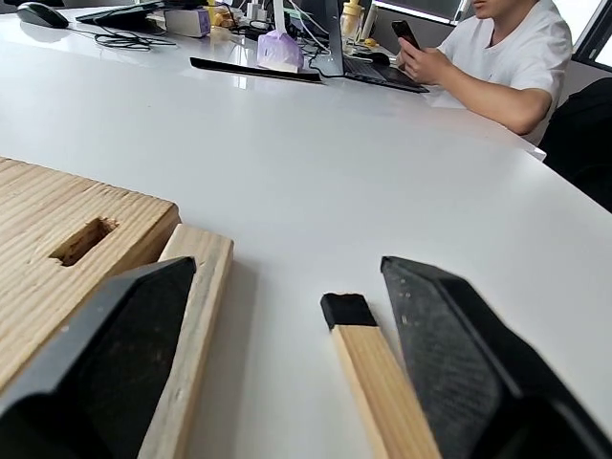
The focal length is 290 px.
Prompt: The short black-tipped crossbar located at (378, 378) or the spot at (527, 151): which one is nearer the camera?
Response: The short black-tipped crossbar located at (378, 378).

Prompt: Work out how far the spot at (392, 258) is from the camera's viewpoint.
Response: 0.10 metres.

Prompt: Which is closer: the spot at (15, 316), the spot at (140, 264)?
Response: The spot at (15, 316).

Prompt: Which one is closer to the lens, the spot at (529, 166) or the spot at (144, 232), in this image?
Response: The spot at (144, 232).

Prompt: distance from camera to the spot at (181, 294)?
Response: 0.09 metres.

